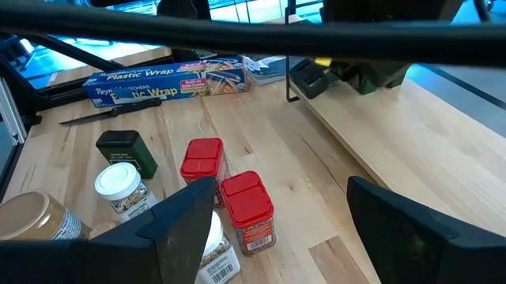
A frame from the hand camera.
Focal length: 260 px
<question>Pulling a string tight with the tan lid as the anchor and the white-lidded jar as the far end, which way does it stretch in the image, right or left? Answer in JSON.</question>
<answer>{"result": "right"}</answer>
<question>If a cover slid in from the right edge of the image, would the tan lid be hidden after or before the white-lidded jar? Answer in JSON.</question>
<answer>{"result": "after"}</answer>
